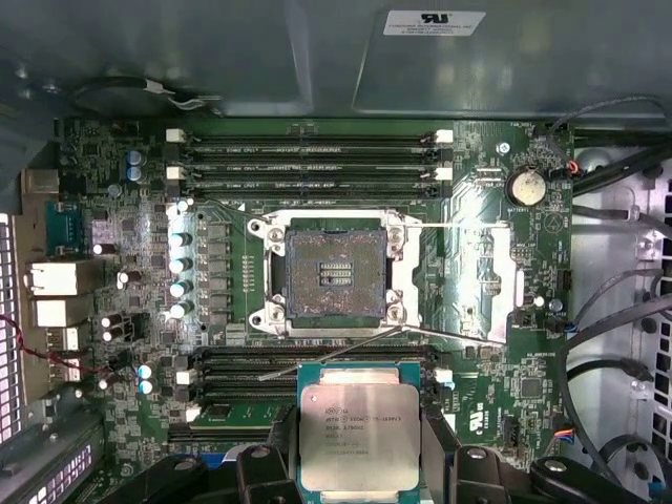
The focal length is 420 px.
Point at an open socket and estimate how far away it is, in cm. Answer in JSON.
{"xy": [336, 275], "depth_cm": 24.7}
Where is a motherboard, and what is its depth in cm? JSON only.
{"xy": [547, 348], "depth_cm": 25.7}
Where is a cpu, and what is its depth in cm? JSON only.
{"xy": [360, 428], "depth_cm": 14.8}
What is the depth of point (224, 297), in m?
0.242
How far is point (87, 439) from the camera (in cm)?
23.7
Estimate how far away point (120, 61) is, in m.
0.171
